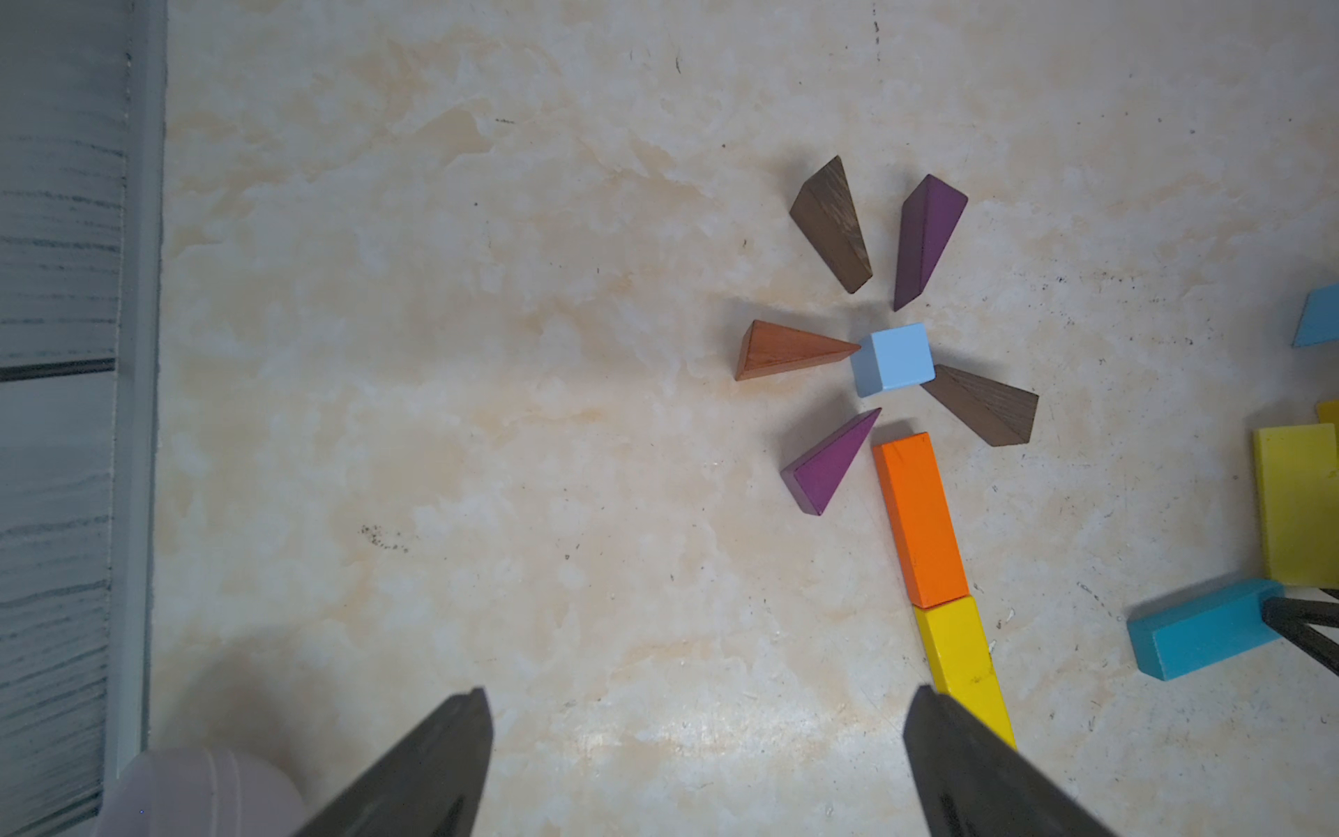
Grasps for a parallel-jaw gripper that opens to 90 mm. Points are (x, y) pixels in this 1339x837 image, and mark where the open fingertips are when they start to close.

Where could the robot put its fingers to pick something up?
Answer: [[785, 317], [793, 391]]

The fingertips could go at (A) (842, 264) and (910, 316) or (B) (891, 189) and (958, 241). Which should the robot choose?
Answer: B

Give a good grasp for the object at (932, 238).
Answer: [[884, 247], [951, 259]]

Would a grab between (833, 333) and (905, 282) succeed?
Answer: No

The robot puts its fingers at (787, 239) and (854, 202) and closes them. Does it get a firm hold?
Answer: Yes

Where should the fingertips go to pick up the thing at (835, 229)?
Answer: [[790, 276], [872, 203]]

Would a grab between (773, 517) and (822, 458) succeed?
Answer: No

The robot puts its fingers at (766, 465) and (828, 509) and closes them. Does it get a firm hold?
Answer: Yes

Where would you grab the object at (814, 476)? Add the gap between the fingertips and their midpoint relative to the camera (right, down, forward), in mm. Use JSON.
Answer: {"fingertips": [[796, 428], [851, 478]], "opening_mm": 41, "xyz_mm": [77, 5, 263]}

